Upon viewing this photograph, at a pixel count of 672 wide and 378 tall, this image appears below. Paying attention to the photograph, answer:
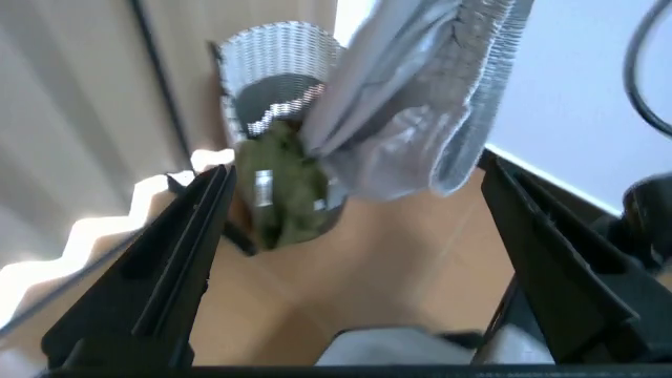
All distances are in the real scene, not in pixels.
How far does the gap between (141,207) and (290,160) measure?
2.154 feet

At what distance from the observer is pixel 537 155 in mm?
1114

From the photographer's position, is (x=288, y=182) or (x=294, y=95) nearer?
(x=288, y=182)

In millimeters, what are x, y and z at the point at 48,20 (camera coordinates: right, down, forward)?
(-528, -314, 634)

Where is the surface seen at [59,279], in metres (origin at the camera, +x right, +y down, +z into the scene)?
(-0.705, 0.233, 0.876)

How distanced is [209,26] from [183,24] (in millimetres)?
76

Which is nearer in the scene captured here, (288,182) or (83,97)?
(288,182)

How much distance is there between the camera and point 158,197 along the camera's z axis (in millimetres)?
1056

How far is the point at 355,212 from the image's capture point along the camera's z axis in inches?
42.92

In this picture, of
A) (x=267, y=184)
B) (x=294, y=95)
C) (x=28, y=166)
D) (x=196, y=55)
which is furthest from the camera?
(x=294, y=95)

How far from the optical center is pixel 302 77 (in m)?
1.025

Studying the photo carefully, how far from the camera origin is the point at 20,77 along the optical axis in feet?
2.083

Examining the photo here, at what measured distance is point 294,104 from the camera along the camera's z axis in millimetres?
1068

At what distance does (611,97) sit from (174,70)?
1144 millimetres

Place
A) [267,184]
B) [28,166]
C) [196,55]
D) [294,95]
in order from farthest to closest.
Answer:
[294,95]
[196,55]
[28,166]
[267,184]

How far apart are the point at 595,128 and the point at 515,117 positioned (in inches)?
8.43

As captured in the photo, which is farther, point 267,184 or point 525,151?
point 525,151

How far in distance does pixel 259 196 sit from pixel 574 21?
88.2 cm

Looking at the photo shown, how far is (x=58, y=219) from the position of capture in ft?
2.835

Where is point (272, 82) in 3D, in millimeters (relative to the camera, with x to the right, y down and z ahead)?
(-176, -310, 992)

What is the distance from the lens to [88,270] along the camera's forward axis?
89.8 centimetres

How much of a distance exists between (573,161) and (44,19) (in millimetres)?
1363

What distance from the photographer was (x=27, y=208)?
30.65 inches
